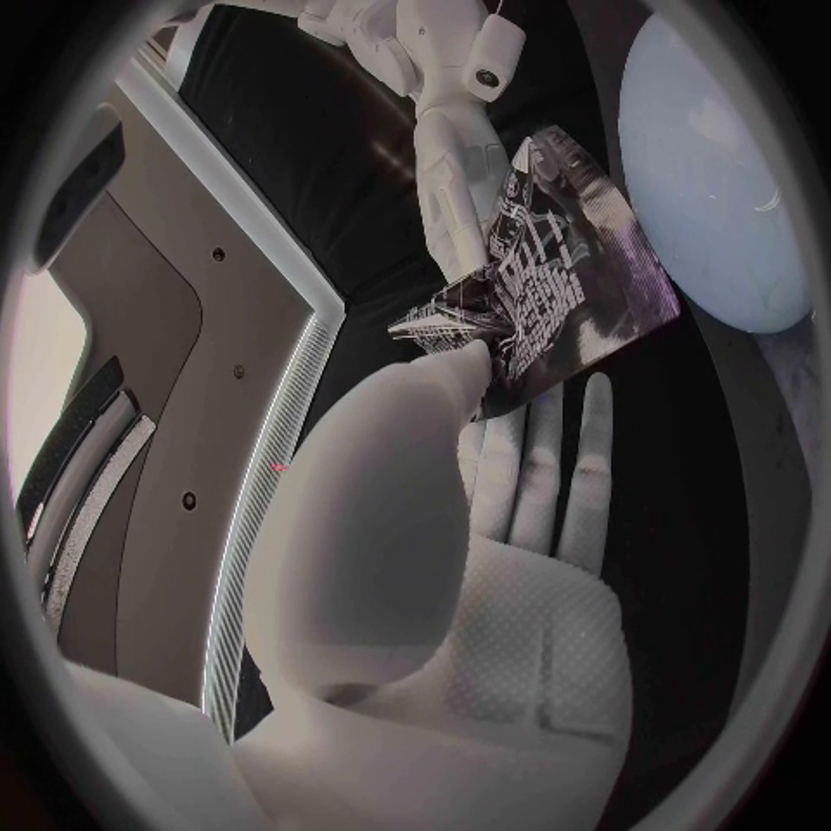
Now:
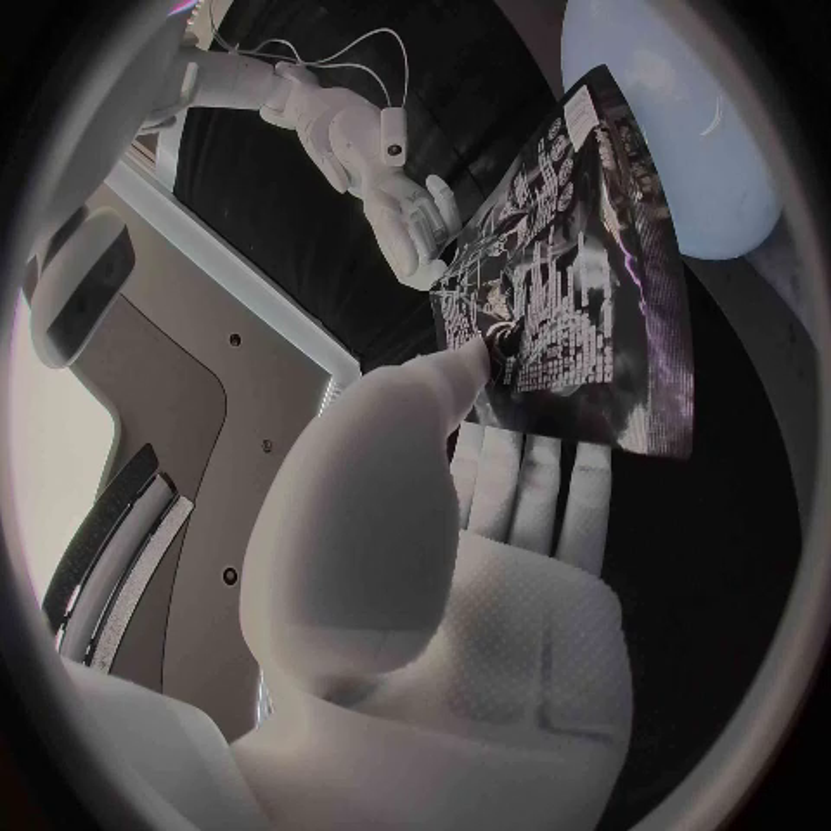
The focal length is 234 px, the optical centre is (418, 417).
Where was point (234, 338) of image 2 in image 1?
[218, 252]
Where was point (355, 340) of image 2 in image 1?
[344, 279]
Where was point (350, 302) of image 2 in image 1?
[345, 239]
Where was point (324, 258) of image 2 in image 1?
[325, 188]
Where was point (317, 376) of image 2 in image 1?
[300, 309]
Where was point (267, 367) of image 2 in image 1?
[249, 290]
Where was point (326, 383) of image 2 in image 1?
[307, 317]
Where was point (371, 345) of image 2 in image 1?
[359, 288]
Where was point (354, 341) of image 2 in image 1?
[342, 281]
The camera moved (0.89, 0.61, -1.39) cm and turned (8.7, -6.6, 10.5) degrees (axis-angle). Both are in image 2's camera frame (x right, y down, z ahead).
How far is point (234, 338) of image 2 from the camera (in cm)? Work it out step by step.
Match in image 1: (218, 252)
Lens distortion: too large to triangulate
Depth ~ 110.7 cm
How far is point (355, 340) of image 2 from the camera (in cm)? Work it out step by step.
Match in image 1: (344, 279)
Lens distortion: too large to triangulate
Depth ~ 158.4 cm
